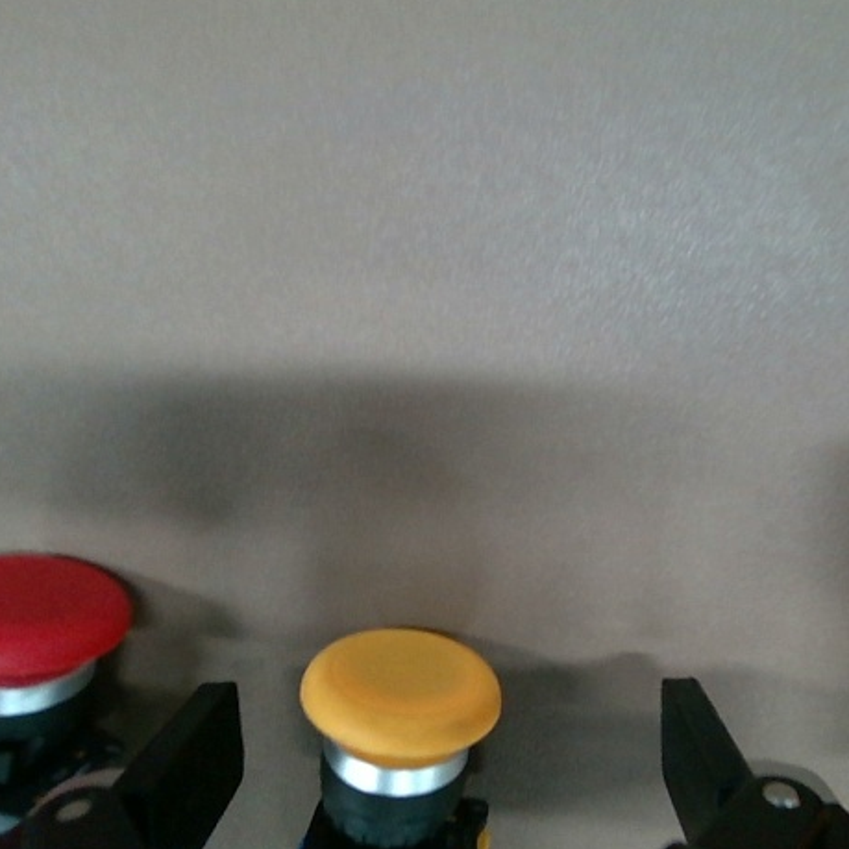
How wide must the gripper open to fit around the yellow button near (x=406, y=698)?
About 3.8 centimetres.
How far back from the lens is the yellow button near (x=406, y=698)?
About 13.4 centimetres.
